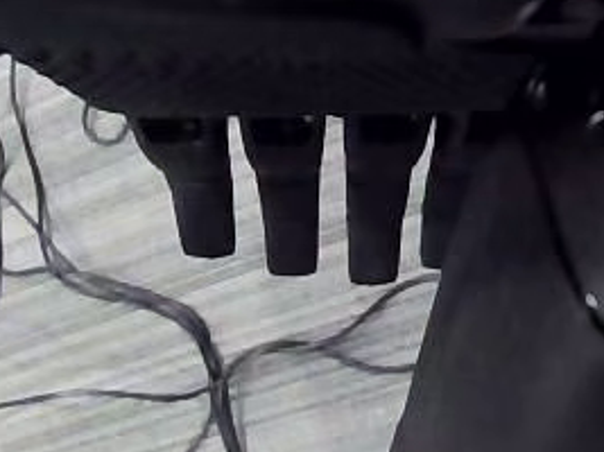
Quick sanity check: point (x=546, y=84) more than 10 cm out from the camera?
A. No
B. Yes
A
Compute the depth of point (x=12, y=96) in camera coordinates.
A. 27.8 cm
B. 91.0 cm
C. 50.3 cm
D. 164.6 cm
B
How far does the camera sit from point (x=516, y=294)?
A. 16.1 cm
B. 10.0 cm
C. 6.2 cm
C
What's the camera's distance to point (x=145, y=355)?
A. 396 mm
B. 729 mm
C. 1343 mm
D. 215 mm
B
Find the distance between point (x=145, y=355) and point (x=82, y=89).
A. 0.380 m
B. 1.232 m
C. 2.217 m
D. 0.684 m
D
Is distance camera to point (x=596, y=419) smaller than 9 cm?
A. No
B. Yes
B
